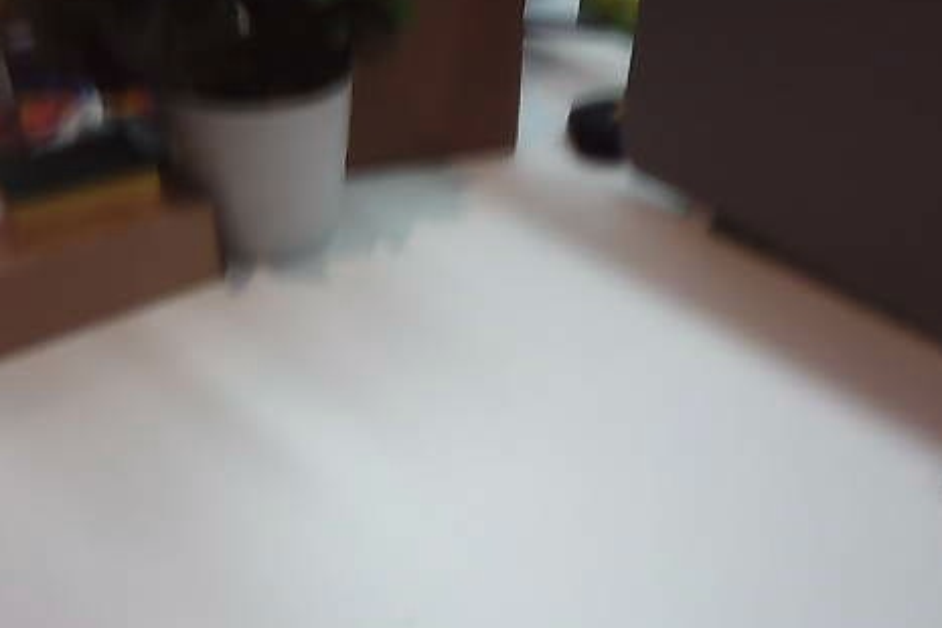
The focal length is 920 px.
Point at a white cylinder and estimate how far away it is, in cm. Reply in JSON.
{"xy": [266, 161], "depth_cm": 67.4}
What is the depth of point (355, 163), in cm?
86.9
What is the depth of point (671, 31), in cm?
73.2
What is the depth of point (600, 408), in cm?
64.0
